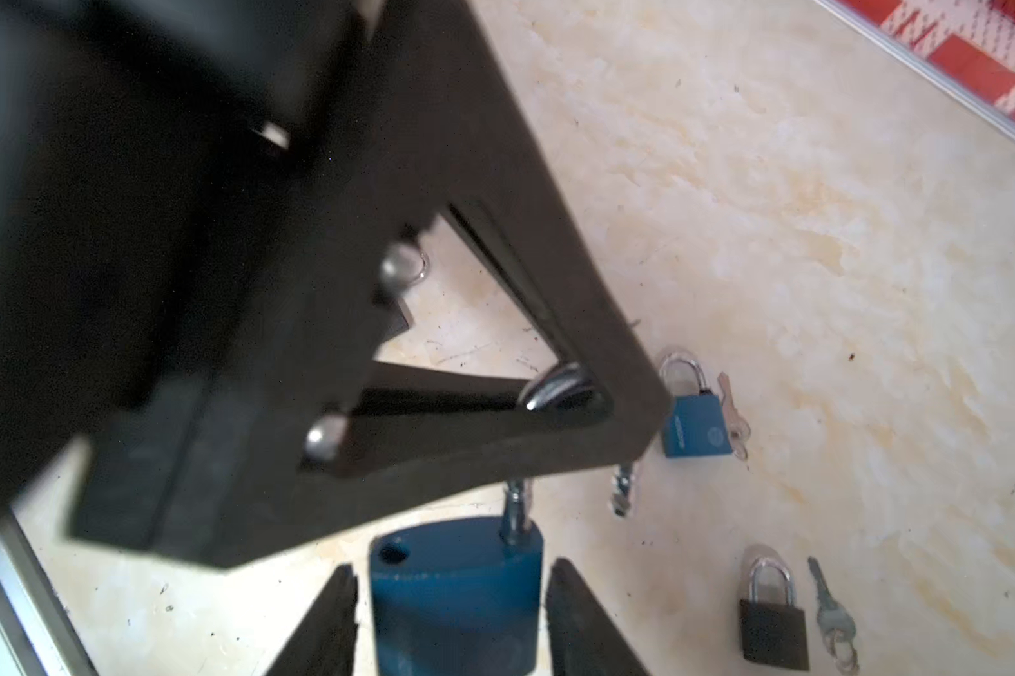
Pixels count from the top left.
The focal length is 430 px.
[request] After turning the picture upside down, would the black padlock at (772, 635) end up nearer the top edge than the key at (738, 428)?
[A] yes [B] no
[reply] [A] yes
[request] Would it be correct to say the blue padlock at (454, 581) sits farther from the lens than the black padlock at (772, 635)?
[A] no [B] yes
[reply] [A] no
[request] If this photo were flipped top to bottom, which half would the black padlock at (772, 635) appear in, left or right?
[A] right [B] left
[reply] [A] right
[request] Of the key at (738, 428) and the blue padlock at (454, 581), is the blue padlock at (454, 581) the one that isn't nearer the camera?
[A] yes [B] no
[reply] [B] no
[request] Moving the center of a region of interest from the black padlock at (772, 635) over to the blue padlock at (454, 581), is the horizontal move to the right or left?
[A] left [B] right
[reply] [A] left
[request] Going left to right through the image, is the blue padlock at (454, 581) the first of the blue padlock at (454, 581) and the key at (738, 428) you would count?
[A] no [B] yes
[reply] [B] yes
